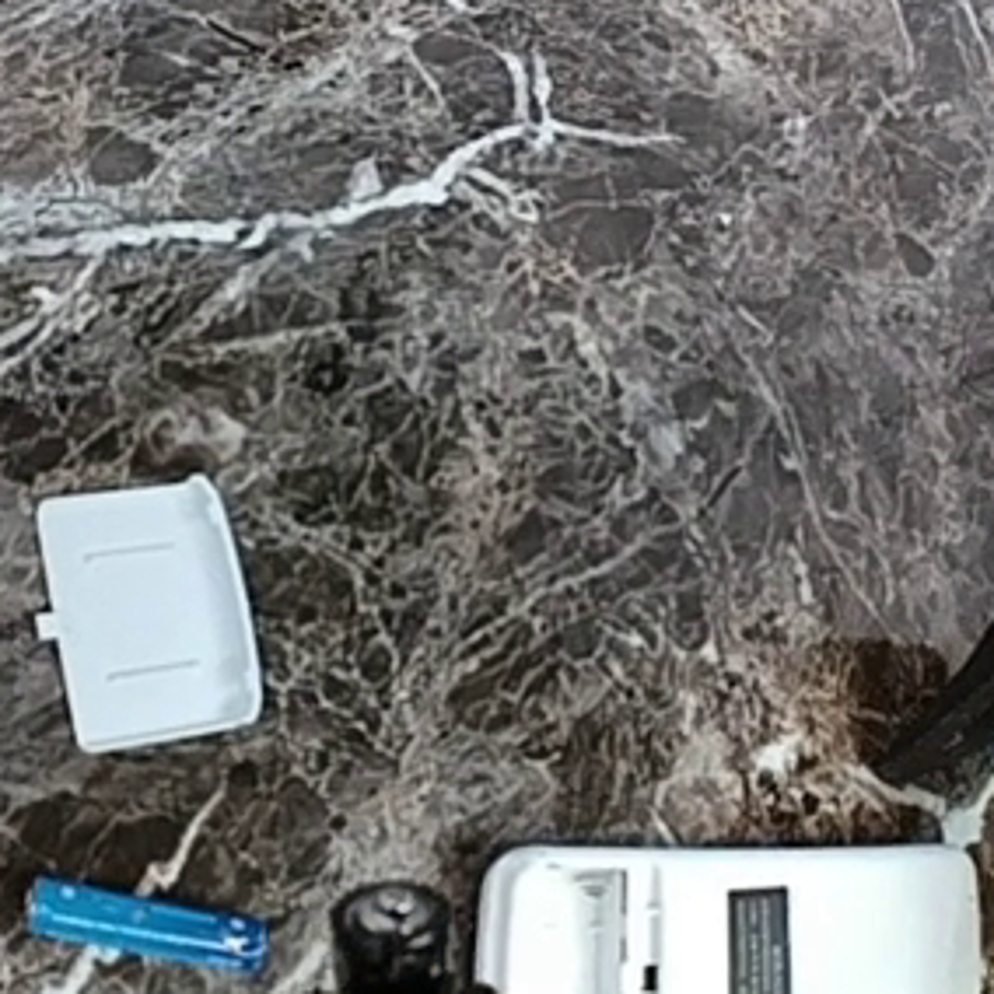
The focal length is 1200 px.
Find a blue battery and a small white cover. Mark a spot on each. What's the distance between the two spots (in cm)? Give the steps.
Blue battery: at (71, 911), depth: about 18.9 cm
Small white cover: at (148, 621), depth: about 22.2 cm
Gap in the image plane: about 4.7 cm
Depth gap = 22.2 - 18.9 = 3.3 cm
Distance = sqrt(gap in the image plane^2 + depth gap^2) = sqrt(4.7^2 + 3.3^2) = 5.7 cm
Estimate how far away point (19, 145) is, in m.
0.253
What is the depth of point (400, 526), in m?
0.252
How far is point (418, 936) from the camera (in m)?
0.090
